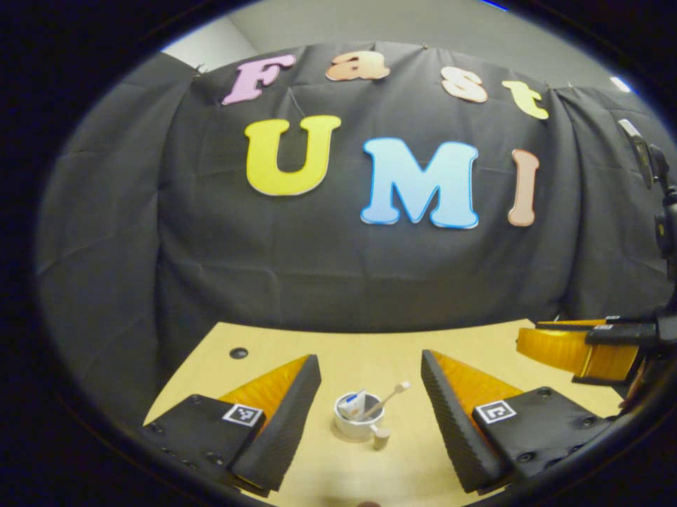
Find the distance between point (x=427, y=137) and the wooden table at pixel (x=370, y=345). 0.759m
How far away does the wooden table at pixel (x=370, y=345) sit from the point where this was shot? 0.580m
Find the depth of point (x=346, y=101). 0.607m
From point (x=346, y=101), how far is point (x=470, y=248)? 0.717m
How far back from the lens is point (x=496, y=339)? 0.533m
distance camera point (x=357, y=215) 0.658m
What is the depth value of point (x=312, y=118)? 0.624m
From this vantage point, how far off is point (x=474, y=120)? 0.574m
